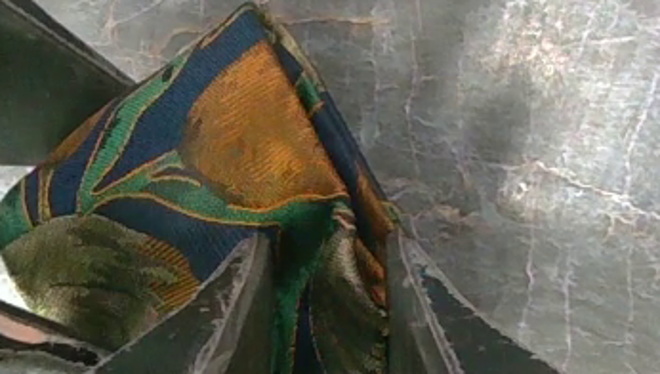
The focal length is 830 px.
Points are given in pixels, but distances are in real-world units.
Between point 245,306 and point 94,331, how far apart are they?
52 millimetres

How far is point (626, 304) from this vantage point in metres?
0.154

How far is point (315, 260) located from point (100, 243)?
0.040 meters

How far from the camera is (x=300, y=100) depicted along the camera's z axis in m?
0.150

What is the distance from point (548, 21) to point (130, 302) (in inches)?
3.71

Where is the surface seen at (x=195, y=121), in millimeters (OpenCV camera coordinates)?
(-24, -12, 149)

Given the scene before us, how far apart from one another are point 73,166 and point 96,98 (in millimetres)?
27

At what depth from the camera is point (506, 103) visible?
0.163 m

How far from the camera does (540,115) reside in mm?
160

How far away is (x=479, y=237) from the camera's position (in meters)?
0.168

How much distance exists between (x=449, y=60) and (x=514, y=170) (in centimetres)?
2.6

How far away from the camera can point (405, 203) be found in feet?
0.579

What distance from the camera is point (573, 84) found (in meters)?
0.156

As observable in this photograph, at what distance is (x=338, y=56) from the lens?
18.2 centimetres

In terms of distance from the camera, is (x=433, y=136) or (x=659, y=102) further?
(x=433, y=136)

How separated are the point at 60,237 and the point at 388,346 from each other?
0.064 metres

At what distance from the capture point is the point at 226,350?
9.3 cm

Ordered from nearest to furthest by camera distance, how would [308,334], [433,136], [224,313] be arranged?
[224,313] < [308,334] < [433,136]

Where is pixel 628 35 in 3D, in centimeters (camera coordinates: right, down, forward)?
(5.5, -2.8, 15.0)

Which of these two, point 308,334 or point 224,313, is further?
point 308,334

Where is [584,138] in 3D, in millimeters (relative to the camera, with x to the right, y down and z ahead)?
(48, -9, 156)

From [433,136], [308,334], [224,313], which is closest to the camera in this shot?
[224,313]
